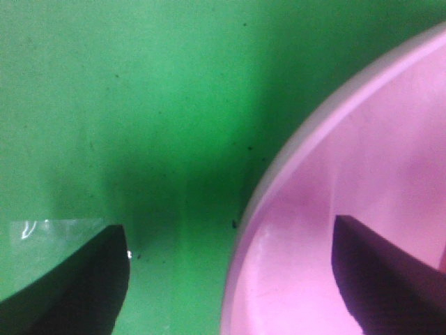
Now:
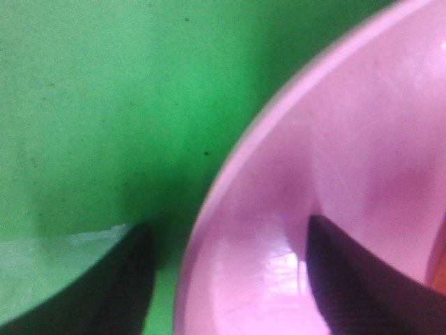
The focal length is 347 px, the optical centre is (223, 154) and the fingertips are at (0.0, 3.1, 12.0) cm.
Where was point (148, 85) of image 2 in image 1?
[203, 82]
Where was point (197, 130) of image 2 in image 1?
[244, 126]
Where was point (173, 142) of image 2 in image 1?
[220, 136]
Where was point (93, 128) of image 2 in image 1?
[149, 118]
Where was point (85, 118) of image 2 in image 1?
[144, 108]
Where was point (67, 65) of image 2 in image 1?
[133, 59]
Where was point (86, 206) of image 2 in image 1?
[135, 190]
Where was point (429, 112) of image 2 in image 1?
out of view
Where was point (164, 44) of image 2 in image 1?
[224, 45]
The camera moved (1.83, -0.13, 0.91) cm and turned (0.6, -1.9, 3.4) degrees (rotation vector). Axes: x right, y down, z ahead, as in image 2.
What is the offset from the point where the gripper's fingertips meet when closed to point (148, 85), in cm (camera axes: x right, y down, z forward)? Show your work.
Match in image 1: (203, 82)
Lens distortion: small
Without the rotation = (203, 82) rotated by (-0.6, 1.9, -3.4) degrees = (210, 87)
Parallax in x = 210 − 148 = 62 px
Pixels from centre = 210 − 223 = -13 px
Depth = (focal length × move right − pixels from centre × move ahead) ÷ parallax = (347 × 1.83 − (-13) × 0.91) ÷ 62 = (635.01 − (-11.83)) ÷ 62 = 646.84 ÷ 62 = 10.4 cm
Right of the camera = (x − centre x) × depth ÷ focal length = (148 − 223) × 10.4 ÷ 347 = -2.2 cm
Down from the camera = (y − centre y) × depth ÷ focal length = (85 − 154) × 10.4 ÷ 347 = -2.1 cm
From the fingertips = (right, down, depth) − fingertips = (-2.2, -2.1, 10.4) − (0.0, 3.1, 12.0) = (-2.2, -5.2, -1.6) cm
Between the fingers? no
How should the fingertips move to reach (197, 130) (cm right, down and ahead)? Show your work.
Match in image 1: (244, 126)
Lens distortion: small
Without the rotation = (244, 126) rotated by (-0.6, 1.9, -3.4) degrees = (254, 128)
Parallax in x = 254 − 197 = 57 px
Pixels from centre = 254 − 223 = 31 px
Depth = (focal length × move right − pixels from centre × move ahead) ÷ parallax = (347 × 1.83 − 31 × 0.91) ÷ 57 = (635.01 − 28.21) ÷ 57 = 606.8 ÷ 57 = 10.6 cm
Right of the camera = (x − centre x) × depth ÷ focal length = (197 − 223) × 10.6 ÷ 347 = -0.8 cm
Down from the camera = (y − centre y) × depth ÷ focal length = (130 − 154) × 10.6 ÷ 347 = -0.7 cm
From the fingertips = (right, down, depth) − fingertips = (-0.8, -0.7, 10.6) − (0.0, 3.1, 12.0) = (-0.8, -3.8, -1.4) cm
Between the fingers? no
